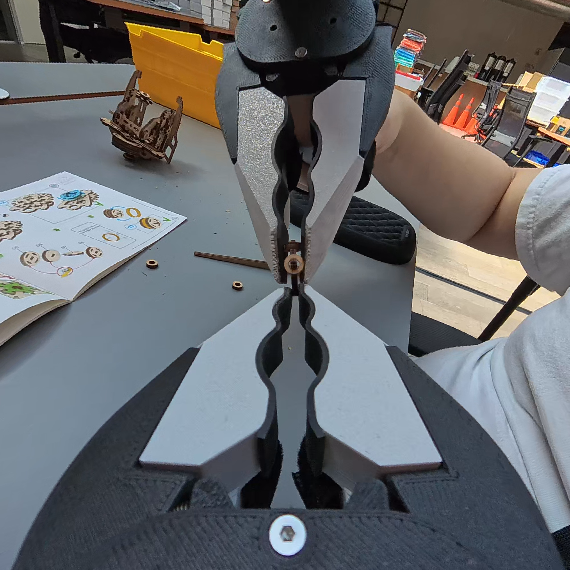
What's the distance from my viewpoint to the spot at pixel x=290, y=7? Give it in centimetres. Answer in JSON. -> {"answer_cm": 17.9}
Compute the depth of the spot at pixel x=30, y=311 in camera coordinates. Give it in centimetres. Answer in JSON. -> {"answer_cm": 19.6}
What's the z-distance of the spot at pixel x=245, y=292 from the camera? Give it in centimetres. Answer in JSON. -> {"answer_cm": 27.6}
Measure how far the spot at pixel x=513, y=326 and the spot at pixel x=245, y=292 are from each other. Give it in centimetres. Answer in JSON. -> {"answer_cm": 195.3}
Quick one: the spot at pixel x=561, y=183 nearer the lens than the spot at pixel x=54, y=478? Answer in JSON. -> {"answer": false}
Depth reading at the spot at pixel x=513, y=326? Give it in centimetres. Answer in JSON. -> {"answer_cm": 169.4}
